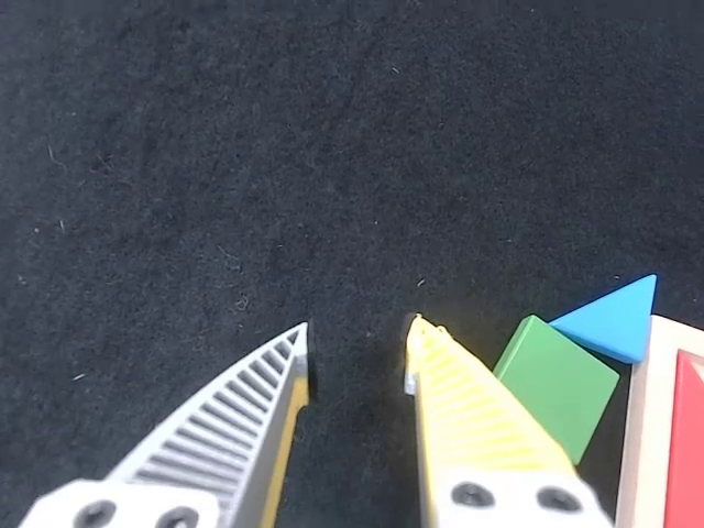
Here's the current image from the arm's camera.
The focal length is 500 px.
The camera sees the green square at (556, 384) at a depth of 16 cm.
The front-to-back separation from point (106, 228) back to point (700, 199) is 3 cm.
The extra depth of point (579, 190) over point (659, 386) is 3 cm.
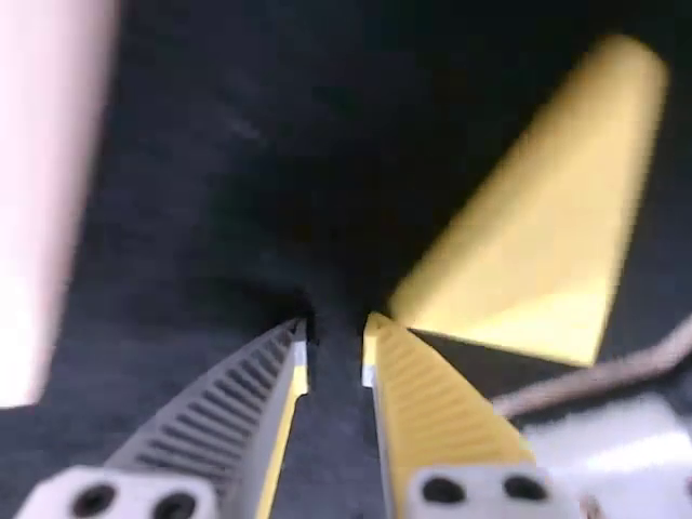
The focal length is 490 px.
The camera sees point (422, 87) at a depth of 10 cm.
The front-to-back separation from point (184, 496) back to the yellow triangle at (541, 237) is 5 cm.
